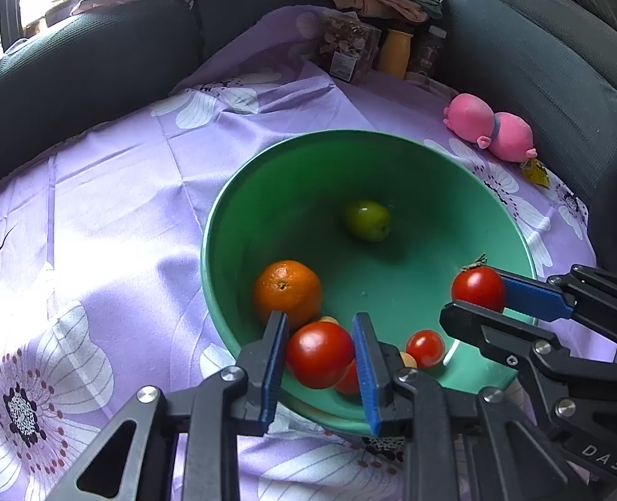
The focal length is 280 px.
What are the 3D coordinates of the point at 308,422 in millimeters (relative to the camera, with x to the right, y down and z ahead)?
(-1, 96, 137)

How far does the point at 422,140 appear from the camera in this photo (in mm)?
369

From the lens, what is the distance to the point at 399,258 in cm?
23.0

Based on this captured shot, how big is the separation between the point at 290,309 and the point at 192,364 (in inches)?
2.62

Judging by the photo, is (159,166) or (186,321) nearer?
(186,321)

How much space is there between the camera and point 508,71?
1.337 feet

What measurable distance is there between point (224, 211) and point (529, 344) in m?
0.163

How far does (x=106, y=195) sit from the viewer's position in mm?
242

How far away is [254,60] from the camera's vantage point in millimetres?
411

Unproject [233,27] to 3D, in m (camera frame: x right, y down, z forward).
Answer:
(-0.139, -0.393, 0.375)

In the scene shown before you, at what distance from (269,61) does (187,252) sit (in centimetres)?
40.5

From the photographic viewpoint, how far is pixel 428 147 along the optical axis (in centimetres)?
20.0

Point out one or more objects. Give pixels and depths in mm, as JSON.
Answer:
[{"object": "green bowl", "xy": [248, 206], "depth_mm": 179}, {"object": "pink plush toy", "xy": [491, 128], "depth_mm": 369}, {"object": "cloth", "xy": [92, 206], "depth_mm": 232}, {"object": "snack bag", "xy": [348, 44], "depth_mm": 396}, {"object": "small red tomato", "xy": [425, 347], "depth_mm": 166}, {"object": "yellow bottle", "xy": [395, 52], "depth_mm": 492}]

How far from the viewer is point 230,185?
0.521 feet

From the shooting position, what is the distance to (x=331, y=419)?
0.320 ft

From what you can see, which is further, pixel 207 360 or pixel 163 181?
pixel 163 181

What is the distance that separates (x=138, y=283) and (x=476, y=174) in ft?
1.359
